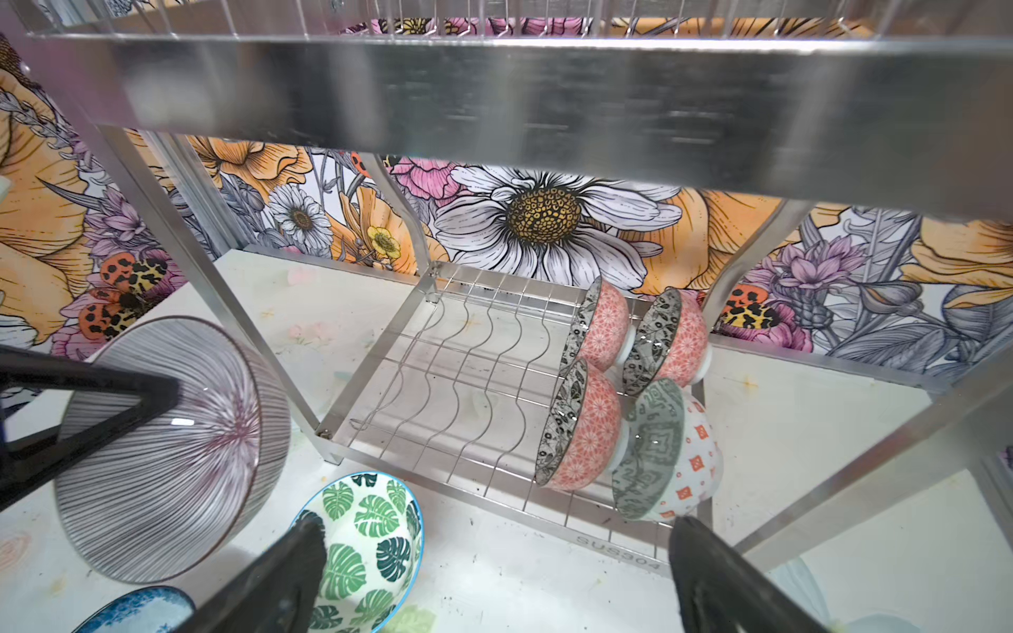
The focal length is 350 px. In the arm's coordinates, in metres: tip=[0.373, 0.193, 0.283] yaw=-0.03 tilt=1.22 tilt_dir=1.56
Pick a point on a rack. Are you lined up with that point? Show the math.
Rack: pixel (547, 93)
Spot straight below the gripper: below the image
Offset right in the image ≈ 0.018 m
Offset up in the image ≈ 0.080 m
Image right, in the arm's axes = (cos(yaw), sin(yaw)) = (cos(-0.03), sin(-0.03)) = (1.000, -0.030)
Image up, in the arm's axes = (-sin(yaw), cos(yaw)) = (0.030, 1.000)
Move = offset right · image right + offset up · image up = 0.018 · (1.000, -0.030) + 0.080 · (0.030, 1.000) = (0.020, 0.079) m
Target = tip + move = (0.373, 0.193) + (0.020, 0.079) = (0.393, 0.272) m
Length of the move = √(0.020² + 0.079²) = 0.081 m
Lined up (within 0.02 m)? 0.081 ≥ 0.02, so no
